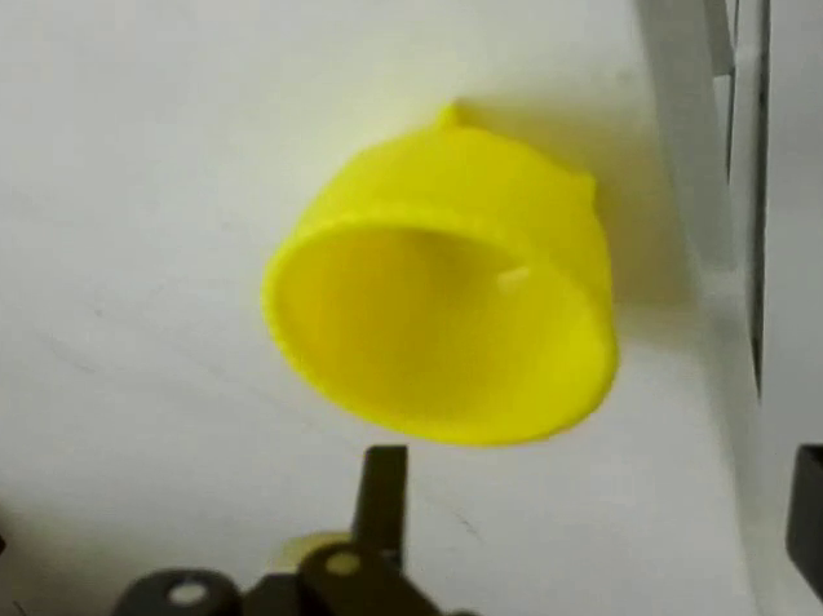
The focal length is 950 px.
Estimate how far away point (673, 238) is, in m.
0.168
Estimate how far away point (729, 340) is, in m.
0.209
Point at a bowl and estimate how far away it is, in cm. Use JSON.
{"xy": [438, 297], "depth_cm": 17.9}
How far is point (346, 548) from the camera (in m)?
0.124
